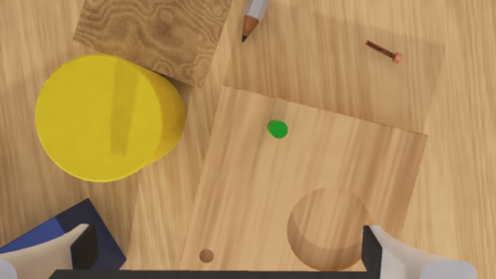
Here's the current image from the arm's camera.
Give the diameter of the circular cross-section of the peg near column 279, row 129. 8 millimeters
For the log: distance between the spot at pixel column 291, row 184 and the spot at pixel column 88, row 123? 103 millimeters
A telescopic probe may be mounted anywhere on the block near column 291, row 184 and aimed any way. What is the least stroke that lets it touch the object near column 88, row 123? 17 millimeters
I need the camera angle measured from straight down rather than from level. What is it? 4°
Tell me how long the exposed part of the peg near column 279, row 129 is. 29 millimeters
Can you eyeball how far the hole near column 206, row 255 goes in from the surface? 3 millimeters
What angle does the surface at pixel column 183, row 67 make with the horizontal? 48°
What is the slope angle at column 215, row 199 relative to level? 0°
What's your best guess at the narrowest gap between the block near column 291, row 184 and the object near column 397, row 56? 35 millimeters
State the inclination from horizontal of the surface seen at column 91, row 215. 90°
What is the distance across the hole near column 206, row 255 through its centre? 8 millimeters
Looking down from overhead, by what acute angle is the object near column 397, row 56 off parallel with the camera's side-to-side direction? 26°
